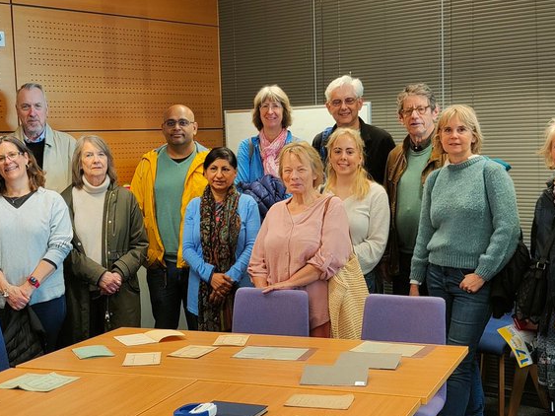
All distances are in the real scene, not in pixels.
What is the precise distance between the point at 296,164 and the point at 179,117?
4.03 ft

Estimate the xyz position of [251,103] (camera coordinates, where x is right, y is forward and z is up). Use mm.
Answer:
(-218, 6541, 903)

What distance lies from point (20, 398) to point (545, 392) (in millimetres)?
3283

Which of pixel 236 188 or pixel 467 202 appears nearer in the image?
pixel 467 202

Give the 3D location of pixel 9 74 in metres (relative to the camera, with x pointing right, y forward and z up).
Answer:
(-1.87, 5.36, 0.93)

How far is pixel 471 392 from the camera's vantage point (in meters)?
4.27

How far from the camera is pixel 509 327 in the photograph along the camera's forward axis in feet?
12.0

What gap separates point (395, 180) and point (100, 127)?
8.46 ft

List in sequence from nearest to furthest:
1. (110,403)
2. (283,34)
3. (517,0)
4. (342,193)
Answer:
(110,403) → (342,193) → (517,0) → (283,34)

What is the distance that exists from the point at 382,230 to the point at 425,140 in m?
0.62

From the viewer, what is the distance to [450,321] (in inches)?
150

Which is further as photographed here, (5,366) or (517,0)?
(517,0)

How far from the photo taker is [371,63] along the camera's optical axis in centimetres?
580

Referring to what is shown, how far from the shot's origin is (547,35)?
4920 millimetres

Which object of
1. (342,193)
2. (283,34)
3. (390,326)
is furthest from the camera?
(283,34)

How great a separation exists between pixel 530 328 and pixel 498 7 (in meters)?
2.47

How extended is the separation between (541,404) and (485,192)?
6.36 ft

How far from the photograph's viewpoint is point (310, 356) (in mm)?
3017

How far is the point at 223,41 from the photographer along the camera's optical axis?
6706 mm

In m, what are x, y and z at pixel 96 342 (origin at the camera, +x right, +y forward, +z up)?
(-0.79, 3.40, -0.59)

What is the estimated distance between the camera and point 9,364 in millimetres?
3884

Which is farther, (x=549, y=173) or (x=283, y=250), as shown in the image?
(x=549, y=173)

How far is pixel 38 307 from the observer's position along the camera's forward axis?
13.8 feet
